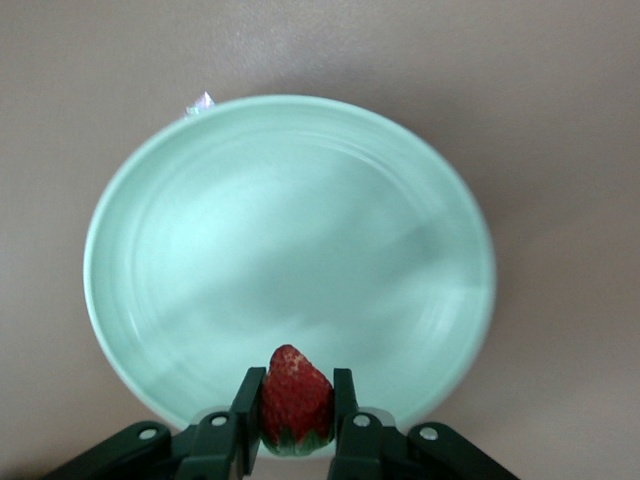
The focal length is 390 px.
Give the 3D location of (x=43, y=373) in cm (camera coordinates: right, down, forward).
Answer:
(-16.8, 7.8, 23.1)

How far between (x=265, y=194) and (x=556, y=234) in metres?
0.16

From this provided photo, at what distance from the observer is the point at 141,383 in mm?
202

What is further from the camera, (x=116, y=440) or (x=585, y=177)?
(x=585, y=177)

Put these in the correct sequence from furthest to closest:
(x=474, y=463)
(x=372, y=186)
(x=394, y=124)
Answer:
(x=372, y=186)
(x=394, y=124)
(x=474, y=463)

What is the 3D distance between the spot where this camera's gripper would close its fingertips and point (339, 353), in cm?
6.0

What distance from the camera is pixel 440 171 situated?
0.569 ft

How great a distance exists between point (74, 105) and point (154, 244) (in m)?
0.07

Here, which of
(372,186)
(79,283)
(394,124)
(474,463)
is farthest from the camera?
(79,283)

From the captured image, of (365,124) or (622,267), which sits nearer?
(365,124)

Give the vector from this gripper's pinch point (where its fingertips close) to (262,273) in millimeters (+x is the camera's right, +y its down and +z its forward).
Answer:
(-21, -47, 38)

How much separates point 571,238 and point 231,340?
0.637 feet

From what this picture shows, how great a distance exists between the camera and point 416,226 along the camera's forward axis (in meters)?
0.20

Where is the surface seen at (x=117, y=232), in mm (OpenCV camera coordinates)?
(-95, -5, 178)

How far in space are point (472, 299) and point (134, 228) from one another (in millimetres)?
171

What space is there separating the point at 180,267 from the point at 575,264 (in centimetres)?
21.4

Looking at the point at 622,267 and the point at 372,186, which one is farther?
the point at 622,267

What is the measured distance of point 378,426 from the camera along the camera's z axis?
116mm

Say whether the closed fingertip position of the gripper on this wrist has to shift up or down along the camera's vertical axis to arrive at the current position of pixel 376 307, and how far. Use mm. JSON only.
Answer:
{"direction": "up", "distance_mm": 28}

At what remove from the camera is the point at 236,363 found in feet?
0.72

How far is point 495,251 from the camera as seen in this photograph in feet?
0.69

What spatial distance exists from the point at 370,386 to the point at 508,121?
0.16 meters

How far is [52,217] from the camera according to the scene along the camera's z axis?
19.6cm

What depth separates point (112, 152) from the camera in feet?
0.61

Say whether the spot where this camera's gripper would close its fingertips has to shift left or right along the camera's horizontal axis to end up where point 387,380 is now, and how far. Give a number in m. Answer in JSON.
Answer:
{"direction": "right", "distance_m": 0.048}

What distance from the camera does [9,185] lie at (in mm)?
189

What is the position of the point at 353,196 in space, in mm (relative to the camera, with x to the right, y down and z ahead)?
(15, -23, 190)
